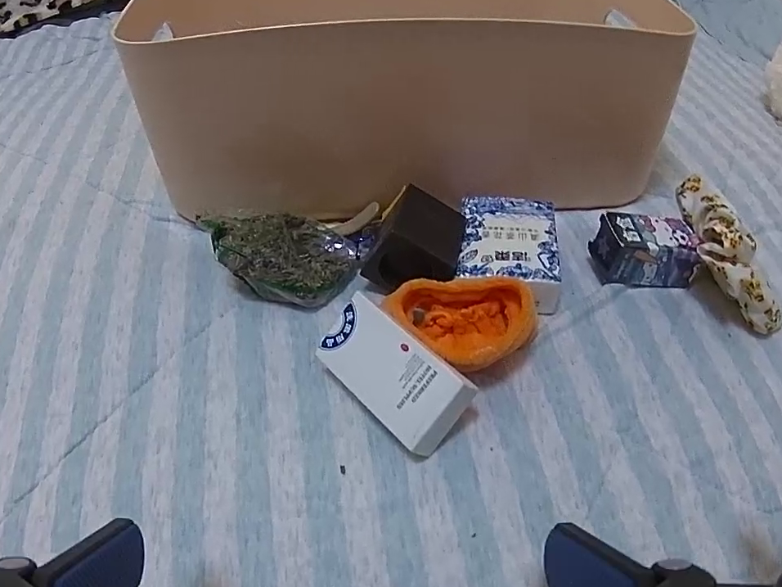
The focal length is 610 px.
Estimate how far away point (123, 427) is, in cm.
23.3
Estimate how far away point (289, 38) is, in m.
0.222
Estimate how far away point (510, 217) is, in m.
0.276
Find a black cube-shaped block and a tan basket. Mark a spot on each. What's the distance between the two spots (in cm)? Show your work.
Black cube-shaped block: at (420, 238), depth ≈ 25.3 cm
Tan basket: at (320, 76), depth ≈ 23.8 cm
Offset in the image plane ≈ 8.1 cm
Depth offset = 25.3 - 23.8 = 1.5 cm
Total distance = √(offset in the image plane² + depth offset²) = √(8.1² + 1.5²) = 8.2 cm
